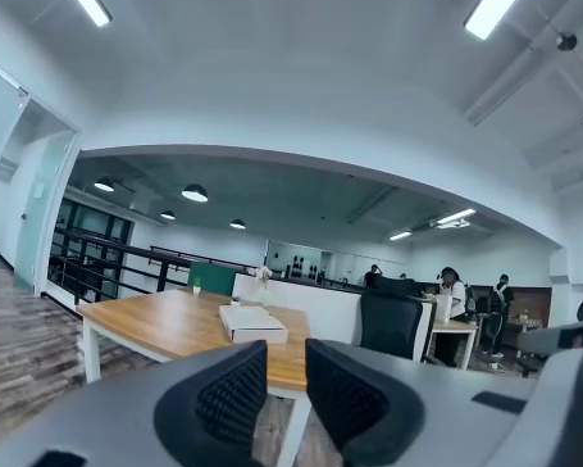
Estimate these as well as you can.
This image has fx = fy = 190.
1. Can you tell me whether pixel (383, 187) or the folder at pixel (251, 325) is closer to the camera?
folder at pixel (251, 325)
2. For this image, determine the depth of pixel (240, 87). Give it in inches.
75.1
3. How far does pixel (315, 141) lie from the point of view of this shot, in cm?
178.8
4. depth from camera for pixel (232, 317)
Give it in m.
0.767
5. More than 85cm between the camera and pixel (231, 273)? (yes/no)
Yes.
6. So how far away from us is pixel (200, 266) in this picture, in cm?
153.8
